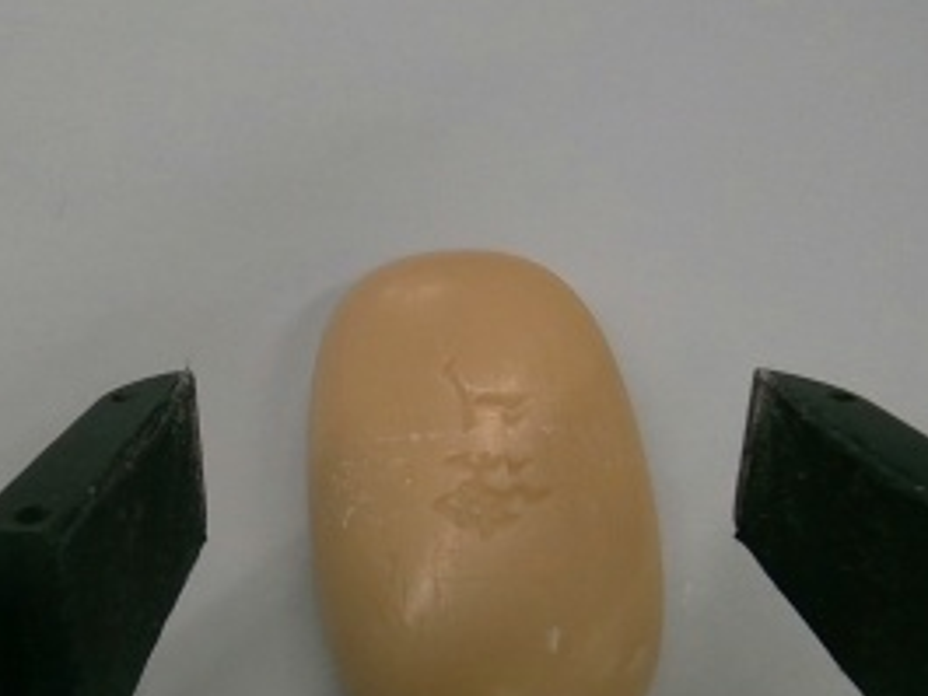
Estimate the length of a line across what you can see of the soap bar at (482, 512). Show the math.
Real size ≈ 5.7 cm
Edges: (309, 512), (656, 512)
Size in the image = 656 − 309 = 347 px
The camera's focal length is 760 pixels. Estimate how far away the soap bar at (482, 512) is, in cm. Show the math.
Distance = focal length × real size ÷ size in the image = 760 × 5.7 ÷ 347 = 12.5 cm
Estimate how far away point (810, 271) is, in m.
0.17
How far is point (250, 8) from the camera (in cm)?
21.2
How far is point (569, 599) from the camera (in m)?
0.12
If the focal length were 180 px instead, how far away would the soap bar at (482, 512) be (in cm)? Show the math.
Distance = focal length × real size ÷ size in the image = 180 × 5.7 ÷ 347 = 3.0 cm
